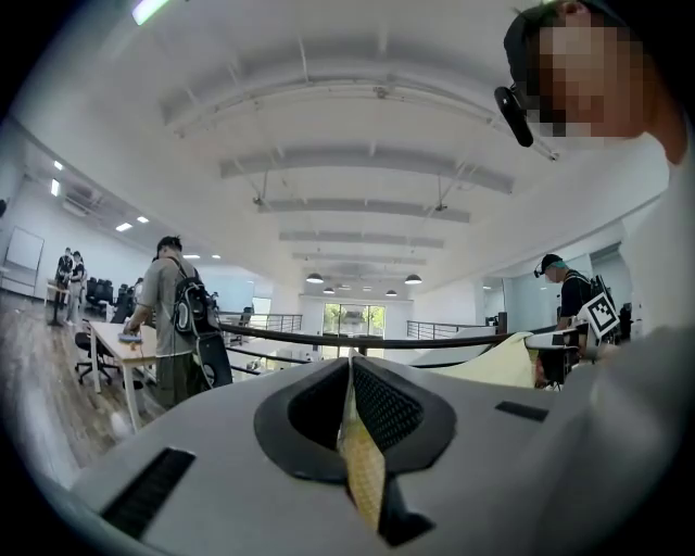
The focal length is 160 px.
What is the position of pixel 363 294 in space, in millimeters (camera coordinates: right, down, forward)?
(642, 847, 7695)

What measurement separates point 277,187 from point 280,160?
951 millimetres

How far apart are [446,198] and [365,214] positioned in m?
2.064

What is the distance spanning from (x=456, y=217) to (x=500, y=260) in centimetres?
155.4

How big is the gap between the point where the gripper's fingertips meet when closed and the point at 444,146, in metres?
3.220

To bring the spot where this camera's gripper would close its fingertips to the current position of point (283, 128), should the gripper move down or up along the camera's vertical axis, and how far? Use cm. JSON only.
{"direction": "up", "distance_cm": 226.1}

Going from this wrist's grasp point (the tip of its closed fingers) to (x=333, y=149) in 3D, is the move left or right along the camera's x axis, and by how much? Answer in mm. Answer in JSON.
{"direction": "left", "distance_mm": 267}

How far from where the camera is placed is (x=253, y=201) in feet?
7.817

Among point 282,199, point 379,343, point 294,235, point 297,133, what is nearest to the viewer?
point 379,343

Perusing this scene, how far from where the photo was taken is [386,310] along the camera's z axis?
765.0 centimetres

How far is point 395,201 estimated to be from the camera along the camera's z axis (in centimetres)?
369.9

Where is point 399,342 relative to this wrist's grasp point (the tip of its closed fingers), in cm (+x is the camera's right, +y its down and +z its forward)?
(41.5, 51.1, 121.5)

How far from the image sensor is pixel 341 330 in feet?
24.896

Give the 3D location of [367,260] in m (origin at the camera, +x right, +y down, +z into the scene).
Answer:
(0.705, -0.662, 6.404)

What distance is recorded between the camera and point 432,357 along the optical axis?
8.523ft

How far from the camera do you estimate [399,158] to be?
2364mm

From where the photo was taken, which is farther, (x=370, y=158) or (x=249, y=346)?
(x=249, y=346)

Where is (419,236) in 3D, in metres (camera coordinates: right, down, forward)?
(2.327, -1.356, 5.151)

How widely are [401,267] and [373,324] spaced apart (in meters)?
2.956

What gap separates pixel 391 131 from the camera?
1.921m

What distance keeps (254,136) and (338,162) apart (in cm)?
142.7

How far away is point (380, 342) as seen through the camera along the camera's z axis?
1.333 m

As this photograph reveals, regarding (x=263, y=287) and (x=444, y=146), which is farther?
(x=263, y=287)

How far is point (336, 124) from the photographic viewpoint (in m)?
1.850

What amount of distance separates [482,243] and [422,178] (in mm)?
2327

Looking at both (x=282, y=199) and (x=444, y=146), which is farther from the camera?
(x=282, y=199)

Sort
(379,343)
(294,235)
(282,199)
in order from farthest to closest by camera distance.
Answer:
(294,235), (282,199), (379,343)
